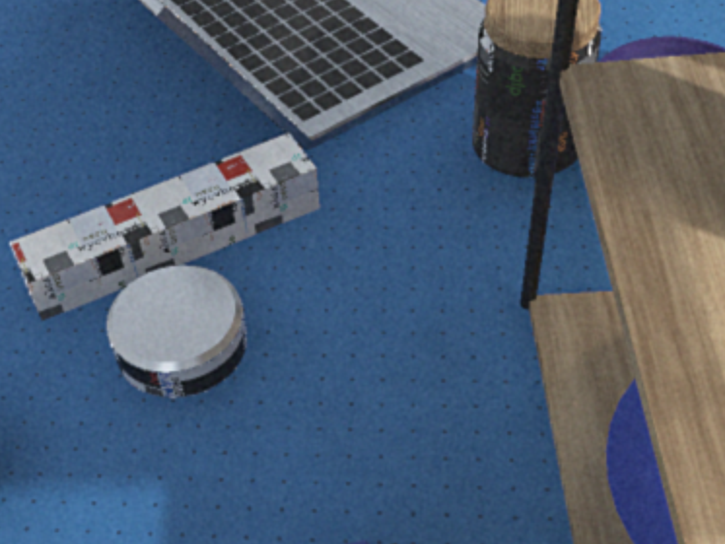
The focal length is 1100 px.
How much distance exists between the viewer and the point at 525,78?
2.358ft

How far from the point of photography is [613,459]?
0.604 metres

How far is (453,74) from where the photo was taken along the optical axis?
86.3cm

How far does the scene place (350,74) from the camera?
2.797 ft

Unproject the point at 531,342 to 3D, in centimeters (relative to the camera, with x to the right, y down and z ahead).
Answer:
(10.2, 4.4, 69.3)

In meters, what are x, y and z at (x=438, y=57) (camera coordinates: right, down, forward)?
(0.056, -0.164, 0.863)

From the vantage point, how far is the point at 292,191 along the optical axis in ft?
2.462

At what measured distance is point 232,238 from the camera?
2.466ft

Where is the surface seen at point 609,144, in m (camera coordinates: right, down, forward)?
(0.113, -0.059, 0.534)

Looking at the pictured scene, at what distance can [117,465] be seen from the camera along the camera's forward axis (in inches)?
25.19

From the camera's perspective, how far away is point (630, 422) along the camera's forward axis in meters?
0.622

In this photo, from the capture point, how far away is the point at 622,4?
3.005ft
